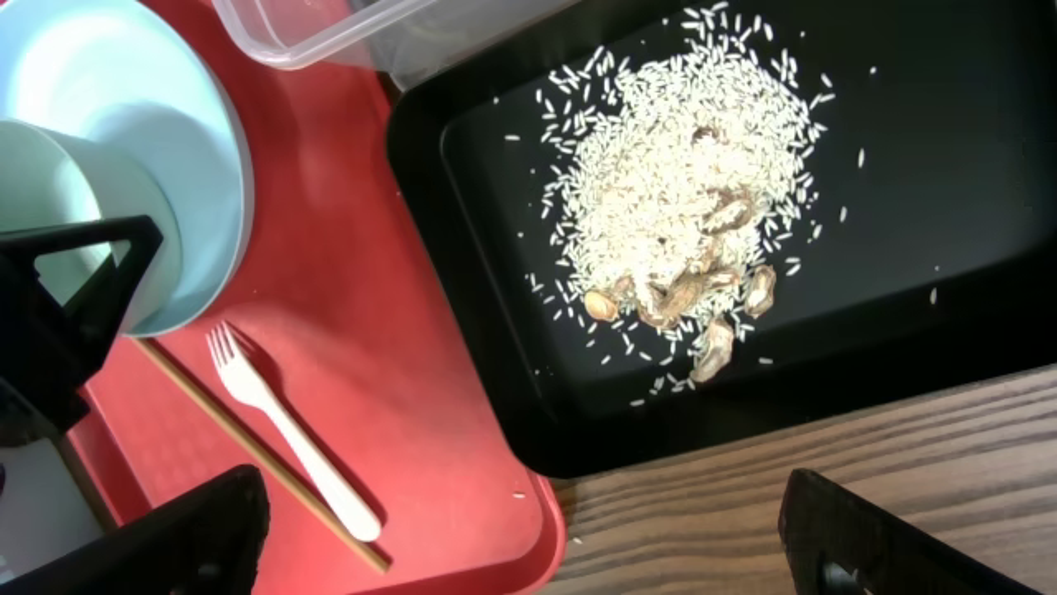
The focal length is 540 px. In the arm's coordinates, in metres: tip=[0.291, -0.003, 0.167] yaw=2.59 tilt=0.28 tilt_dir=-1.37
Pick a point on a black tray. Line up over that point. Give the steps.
Black tray: at (948, 118)
Going straight down, the gripper lands at: (593, 290)
Error right in the image ≈ 0.140 m
Error up in the image ≈ 0.078 m
Image right, in the arm's axes = (cos(yaw), sin(yaw)) = (cos(2.59), sin(2.59)) = (-0.852, 0.524)
Image up, in the arm's axes = (-sin(yaw), cos(yaw)) = (-0.524, -0.852)
Move = error right * image right + error up * image up = 0.140 * (-0.852, 0.524) + 0.078 * (-0.524, -0.852) = (-0.160, 0.007) m
New position = tip + move = (0.291, -0.003) + (-0.160, 0.007) = (0.131, 0.004) m
Length of the move = sqrt((-0.160)^2 + 0.007^2) = 0.160 m
Lined up before the move (within 0.02 m)? 0.160 >= 0.02, so no
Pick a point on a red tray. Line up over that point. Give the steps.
Red tray: at (332, 298)
Going straight down, the gripper lands at: (593, 290)
Error right in the image ≈ -0.143 m
Error up in the image ≈ -0.012 m
Image right, in the arm's axes = (cos(yaw), sin(yaw)) = (cos(2.59), sin(2.59)) = (-0.852, 0.524)
Image up, in the arm's axes = (-sin(yaw), cos(yaw)) = (-0.524, -0.852)
Move = error right * image right + error up * image up = -0.143 * (-0.852, 0.524) + (-0.012) * (-0.524, -0.852) = (0.128, -0.065) m
New position = tip + move = (0.291, -0.003) + (0.128, -0.065) = (0.419, -0.068) m
Length of the move = sqrt(0.128^2 + (-0.065)^2) = 0.144 m
Lined up before the move (within 0.02 m)? 0.144 >= 0.02, so no
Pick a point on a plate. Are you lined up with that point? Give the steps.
Plate: at (108, 81)
Going straight down, the gripper lands at: (593, 290)
Error right in the image ≈ -0.267 m
Error up in the image ≈ 0.104 m
Image right, in the arm's axes = (cos(yaw), sin(yaw)) = (cos(2.59), sin(2.59)) = (-0.852, 0.524)
Image up, in the arm's axes = (-sin(yaw), cos(yaw)) = (-0.524, -0.852)
Move = error right * image right + error up * image up = -0.267 * (-0.852, 0.524) + 0.104 * (-0.524, -0.852) = (0.173, -0.229) m
New position = tip + move = (0.291, -0.003) + (0.173, -0.229) = (0.464, -0.232) m
Length of the move = sqrt(0.173^2 + (-0.229)^2) = 0.287 m
Lined up (within 0.02 m)? 0.287 >= 0.02, so no
